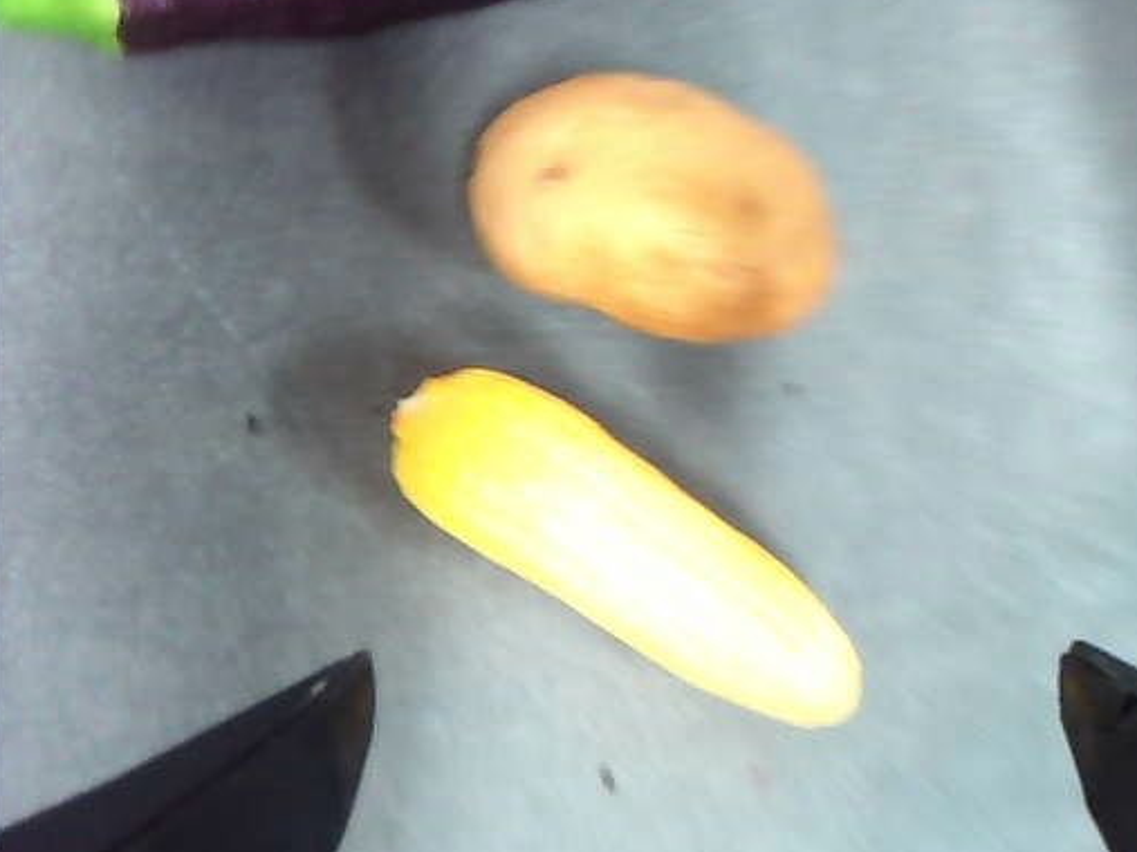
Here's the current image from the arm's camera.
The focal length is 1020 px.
4 cm wide hole, the potato at pixel [631, 193] pass or not
Return a boolean.
=> false
What size is the potato at pixel [631, 193] along its longest edge? In centimeters, please.
=> 9.3 cm or so.
Estimate the distance between the camera and the potato at pixel [631, 193]. In centimeters, please.
=> The camera is 23.6 cm from the potato at pixel [631, 193].
